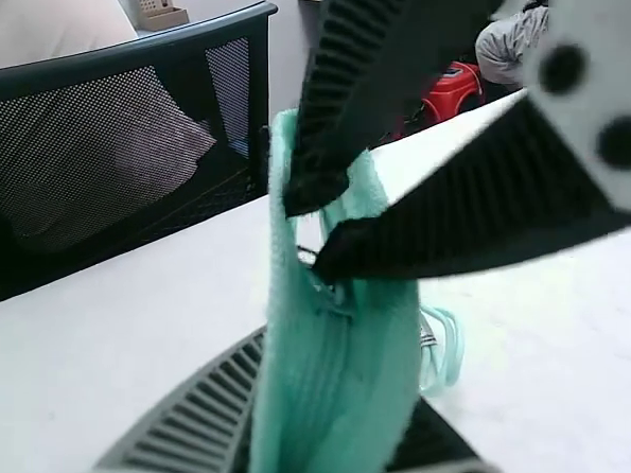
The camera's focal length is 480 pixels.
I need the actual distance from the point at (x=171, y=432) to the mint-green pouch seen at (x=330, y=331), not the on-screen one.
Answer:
0.036 meters.
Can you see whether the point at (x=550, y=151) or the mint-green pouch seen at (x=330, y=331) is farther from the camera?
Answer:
The mint-green pouch seen at (x=330, y=331).
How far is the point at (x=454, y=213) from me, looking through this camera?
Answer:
0.083 meters.
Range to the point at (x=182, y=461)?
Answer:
0.082 meters.
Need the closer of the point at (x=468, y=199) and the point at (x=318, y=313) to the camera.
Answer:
The point at (x=468, y=199).
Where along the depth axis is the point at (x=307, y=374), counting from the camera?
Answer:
0.098 meters.
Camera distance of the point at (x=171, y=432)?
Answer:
0.087 meters.
